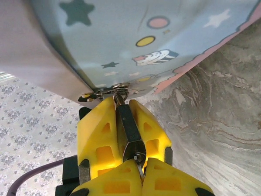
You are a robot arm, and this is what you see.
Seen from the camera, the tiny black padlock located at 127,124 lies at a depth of 9 centimetres.
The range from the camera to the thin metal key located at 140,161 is 9 centimetres.
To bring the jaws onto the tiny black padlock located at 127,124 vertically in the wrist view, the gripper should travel 2 centimetres up.
